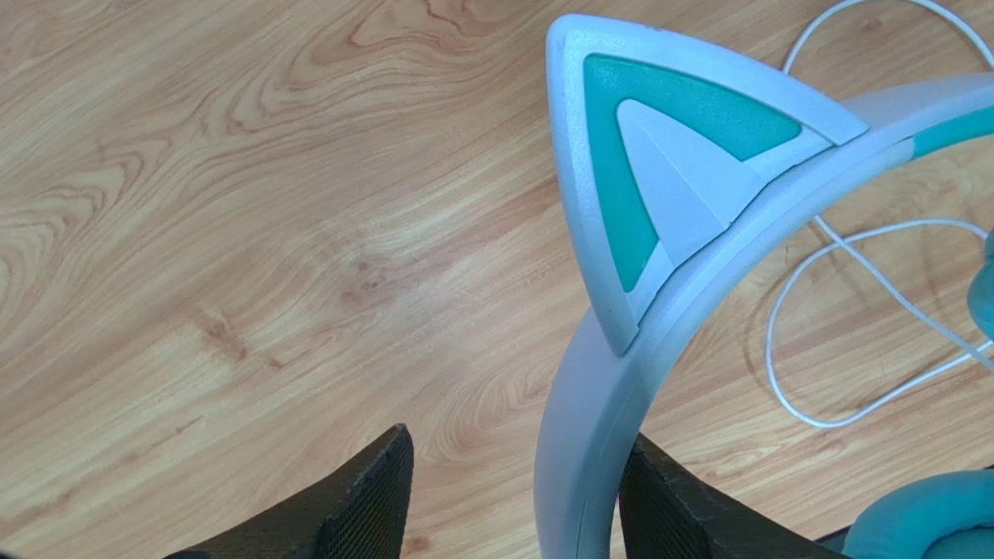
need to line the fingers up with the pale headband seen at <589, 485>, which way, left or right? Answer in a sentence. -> I'd say right.
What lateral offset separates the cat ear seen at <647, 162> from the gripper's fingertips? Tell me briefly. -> For the cat ear seen at <647, 162>: 2.1 centimetres right.
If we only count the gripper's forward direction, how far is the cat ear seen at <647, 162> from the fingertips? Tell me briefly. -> 0.7 centimetres from the fingertips.
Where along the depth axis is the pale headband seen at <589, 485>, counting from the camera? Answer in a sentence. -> The camera is 11.4 centimetres from the pale headband seen at <589, 485>.
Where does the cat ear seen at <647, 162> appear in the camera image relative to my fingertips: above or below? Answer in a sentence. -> The cat ear seen at <647, 162> appears above the fingertips in the camera image.
